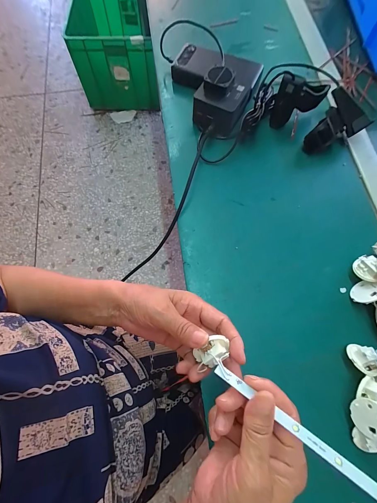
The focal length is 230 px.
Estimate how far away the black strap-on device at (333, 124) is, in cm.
36.6
